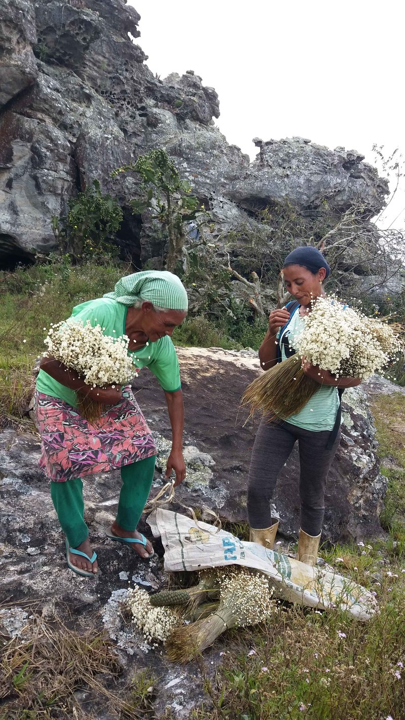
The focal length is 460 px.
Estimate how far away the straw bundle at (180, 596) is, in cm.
227.1
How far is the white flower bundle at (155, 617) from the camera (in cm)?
210.4
